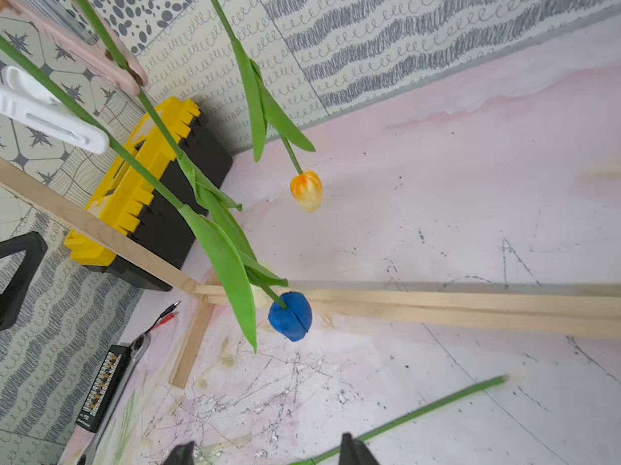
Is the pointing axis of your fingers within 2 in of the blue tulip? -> No.
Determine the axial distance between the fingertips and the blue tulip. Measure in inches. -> Approx. 6.9 in.
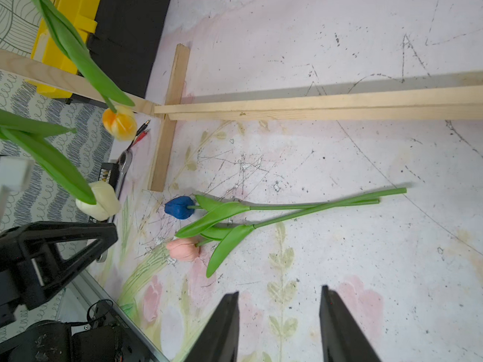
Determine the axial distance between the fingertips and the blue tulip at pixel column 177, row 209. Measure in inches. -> Approx. 9.6 in.
